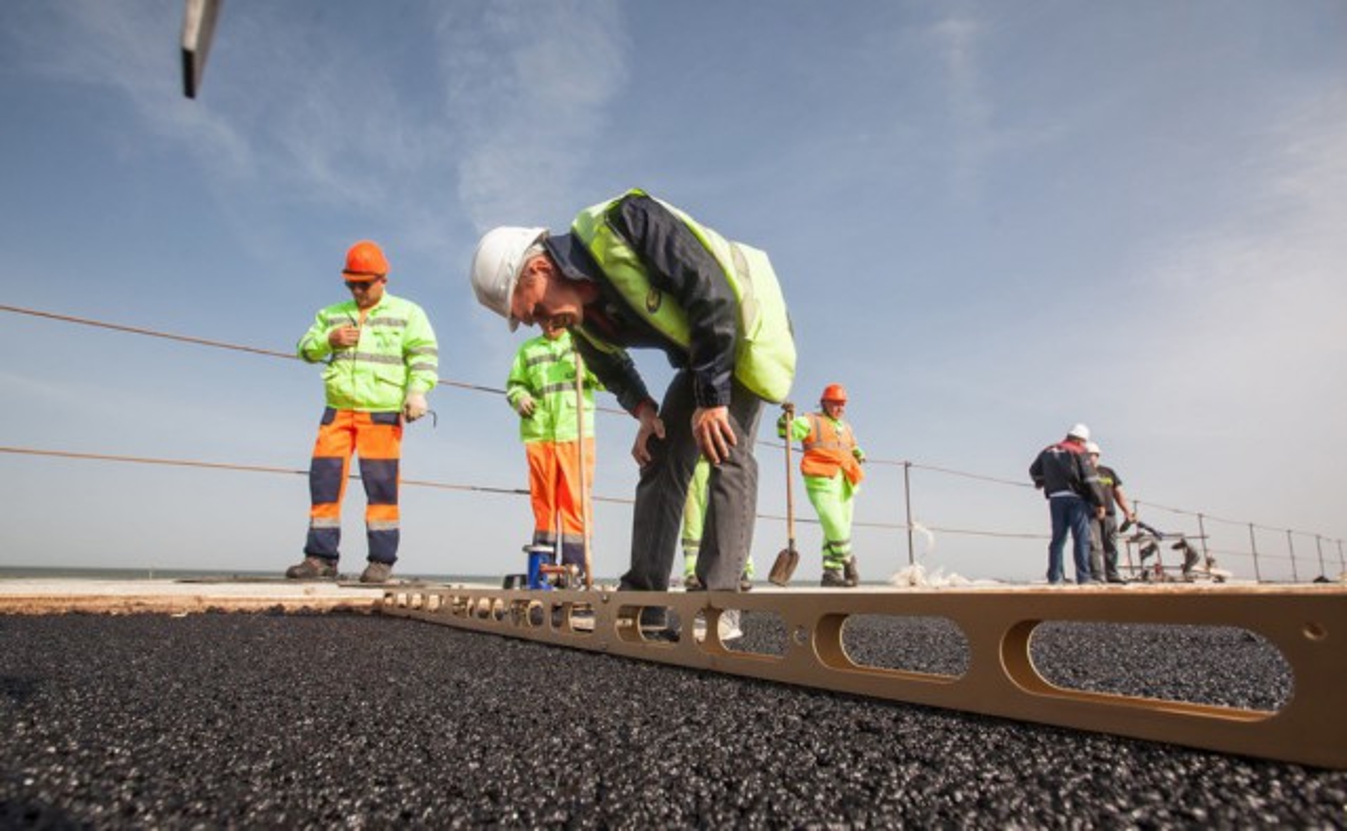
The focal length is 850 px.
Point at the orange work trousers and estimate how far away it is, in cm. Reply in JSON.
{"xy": [371, 472], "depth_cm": 454.8}
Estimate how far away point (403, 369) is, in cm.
475.0
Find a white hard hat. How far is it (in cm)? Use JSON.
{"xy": [501, 266], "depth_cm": 256.2}
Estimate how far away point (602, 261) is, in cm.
243.8
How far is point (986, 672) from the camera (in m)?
1.538
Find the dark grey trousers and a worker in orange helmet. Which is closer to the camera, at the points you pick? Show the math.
Dark grey trousers: at (674, 495), depth ≈ 273.3 cm
Worker in orange helmet: at (363, 409), depth ≈ 459.5 cm
Depths: 273.3 < 459.5
Closer: dark grey trousers
